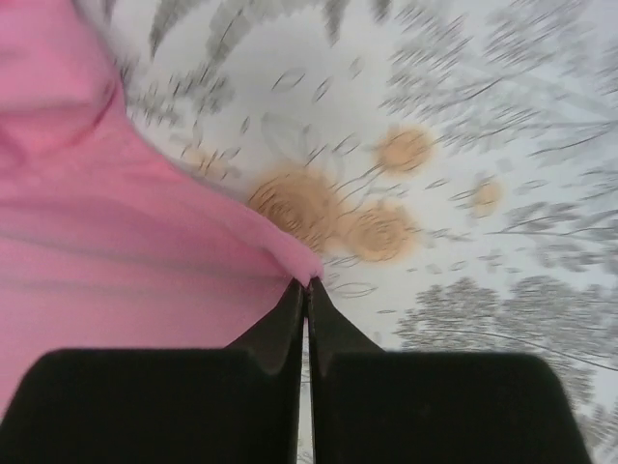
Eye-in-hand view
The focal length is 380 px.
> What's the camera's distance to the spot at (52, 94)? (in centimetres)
13.5 centimetres or so.
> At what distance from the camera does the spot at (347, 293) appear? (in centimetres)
The depth is 18.8 centimetres.
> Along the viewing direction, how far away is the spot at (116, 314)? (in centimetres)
The depth is 18.0 centimetres.
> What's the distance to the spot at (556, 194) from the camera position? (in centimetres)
The camera is 17.4 centimetres from the spot at (556, 194).
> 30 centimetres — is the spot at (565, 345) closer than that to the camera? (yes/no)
yes
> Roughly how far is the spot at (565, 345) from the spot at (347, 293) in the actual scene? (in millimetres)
The distance is about 133 millimetres.
